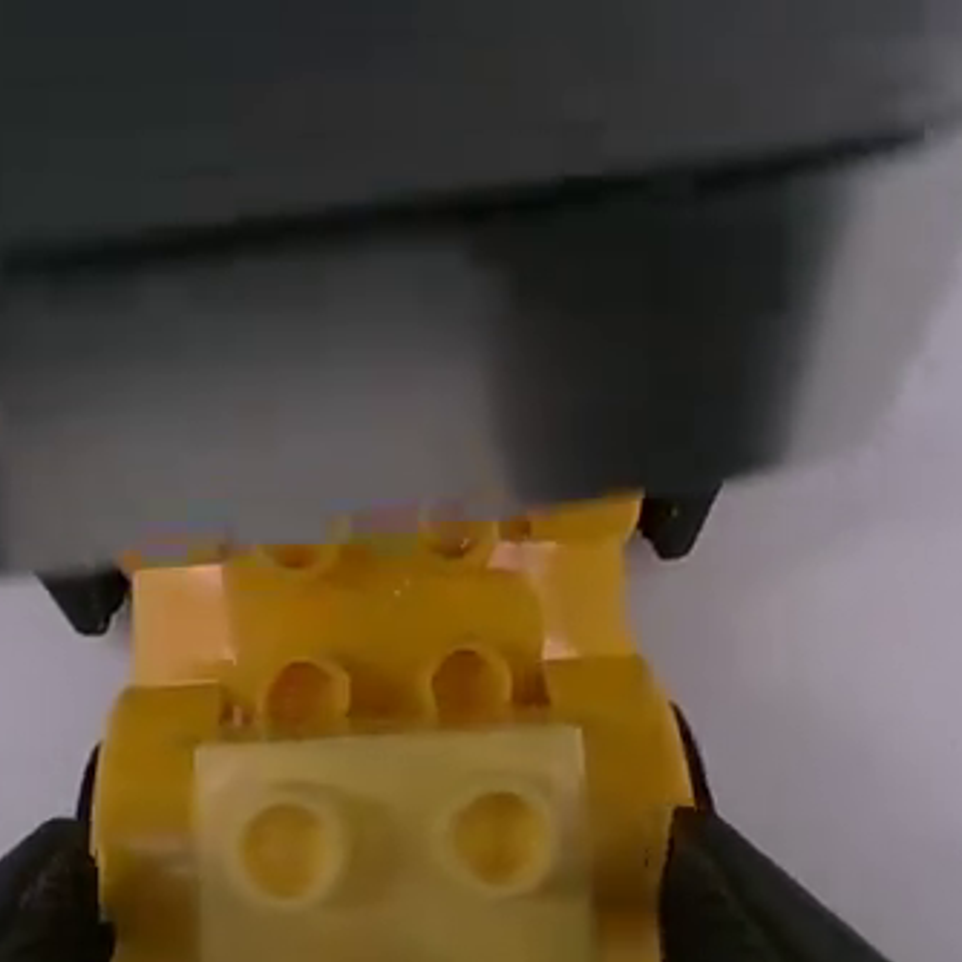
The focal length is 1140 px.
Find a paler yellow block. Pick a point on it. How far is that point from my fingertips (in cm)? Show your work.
Where the fingertips would meet: at (383, 879), depth ≈ 9.5 cm
Paler yellow block: at (393, 882), depth ≈ 8.9 cm
Ahead = object depth - fingertip depth = 8.9 - 9.5 = -0.6 cm
Right of the fingertips ≈ 0.1 cm
Down from the fingertips ≈ -0.2 cm
Distance = √(ahead² + right² + down²) = √((-0.6)² + 0.1² + (-0.2)²) = 0.6 cm
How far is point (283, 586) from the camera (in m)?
0.11
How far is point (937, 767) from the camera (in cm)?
13.1
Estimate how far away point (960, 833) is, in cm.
13.0
